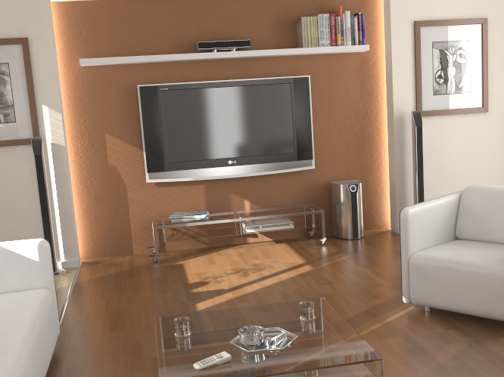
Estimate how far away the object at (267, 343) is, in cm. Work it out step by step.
Endpoints: (229, 342), (297, 336)
Real span ≈ 31.0 cm
Apparent span = √((297 - 229)² + (342 - 336)²) = 68 px
Focal length ≈ 670 px
Depth = focal length · real span / apparent span = 670 · 31.0 / 68 = 305.4 cm
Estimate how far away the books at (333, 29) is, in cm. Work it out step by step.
Endpoints: (332, 13), (334, 46)
Real span ≈ 30.8 cm
Apparent span = √((334 - 332)² + (46 - 13)²) = 33 px
Depth = focal length · real span / apparent span = 670 · 30.8 / 33 = 625.3 cm
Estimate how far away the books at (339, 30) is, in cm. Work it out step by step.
Endpoints: (338, 16), (339, 45)
Real span ≈ 27.9 cm
Apparent span = √((339 - 338)² + (45 - 16)²) = 29 px
Depth = focal length · real span / apparent span = 670 · 27.9 / 29 = 644.6 cm
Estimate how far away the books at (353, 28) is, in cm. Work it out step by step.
Endpoints: (352, 16), (353, 45)
Real span ≈ 27.1 cm
Apparent span = √((353 - 352)² + (45 - 16)²) = 29 px
Depth = focal length · real span / apparent span = 670 · 27.1 / 29 = 626.1 cm
